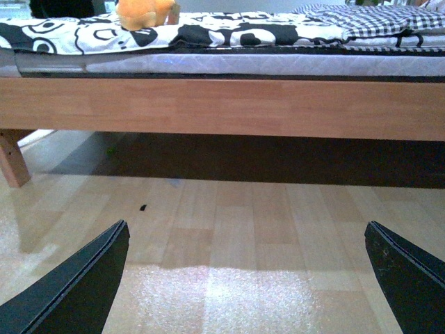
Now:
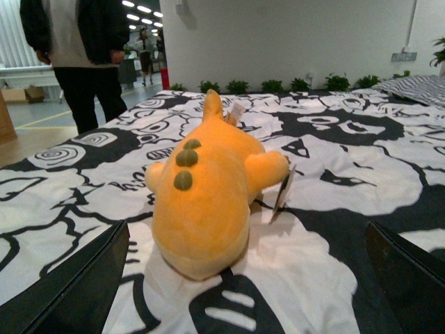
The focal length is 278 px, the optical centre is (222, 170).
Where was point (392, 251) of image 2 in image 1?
on the gripper
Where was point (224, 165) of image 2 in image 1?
out of view
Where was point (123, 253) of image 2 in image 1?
on the gripper
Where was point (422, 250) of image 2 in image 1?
on the gripper
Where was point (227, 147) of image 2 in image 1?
out of view
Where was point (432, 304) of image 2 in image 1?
on the gripper
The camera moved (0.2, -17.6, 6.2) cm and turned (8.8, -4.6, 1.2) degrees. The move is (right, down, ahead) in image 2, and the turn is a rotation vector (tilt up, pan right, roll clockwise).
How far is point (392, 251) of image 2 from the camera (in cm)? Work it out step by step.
Same point in image 1: it moves with the camera, so can't triangulate
Estimated depth ≈ 8.5 cm
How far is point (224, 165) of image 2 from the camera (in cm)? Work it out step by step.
Same point in image 1: out of view, so can't triangulate
Estimated depth ≈ 28.3 cm
